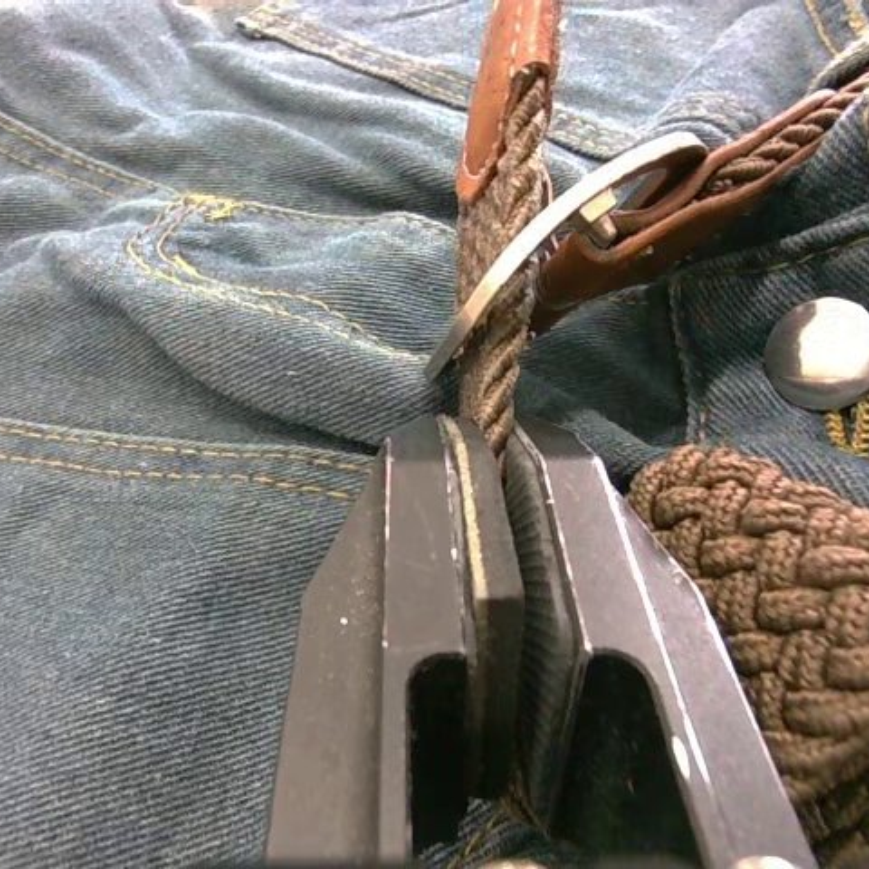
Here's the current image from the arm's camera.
Input: Measure the width of the metal button at pixel column 826, row 350 from the image. Use inches. Use a full sentence.
Output: In reality, the metal button at pixel column 826, row 350 is 0.6 inches wide.
Input: camera to the metal button at pixel column 826, row 350 distance pls
Use inches. Use a full sentence.
Output: From the lens, the metal button at pixel column 826, row 350 is about 3.8 inches away.
Input: Tell me the distance from the camera to the buckle at pixel column 554, row 221. Use inches. Use a full sentence.
Output: Measured from the camera, the buckle at pixel column 554, row 221 is 3.4 inches away.
